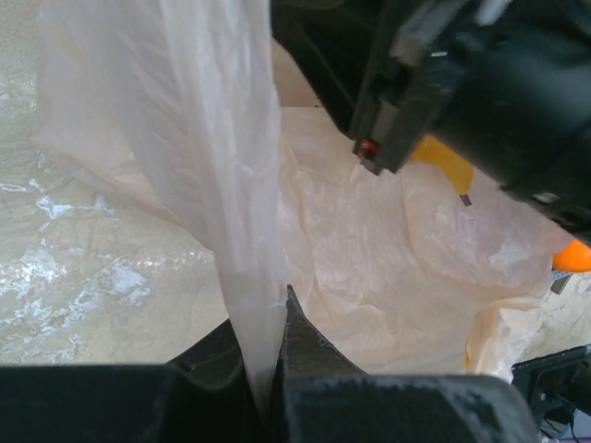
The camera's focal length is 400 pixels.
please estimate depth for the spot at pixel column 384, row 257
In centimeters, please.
33.6

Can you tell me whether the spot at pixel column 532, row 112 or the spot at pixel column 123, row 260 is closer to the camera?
spot at pixel column 532, row 112

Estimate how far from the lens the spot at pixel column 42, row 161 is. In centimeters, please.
22.2

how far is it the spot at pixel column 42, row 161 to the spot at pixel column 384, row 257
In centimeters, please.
25.4

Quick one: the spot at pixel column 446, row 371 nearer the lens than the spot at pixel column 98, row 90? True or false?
false

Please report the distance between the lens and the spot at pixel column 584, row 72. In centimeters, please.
9.9

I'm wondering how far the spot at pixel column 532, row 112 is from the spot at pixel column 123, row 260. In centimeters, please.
23.7

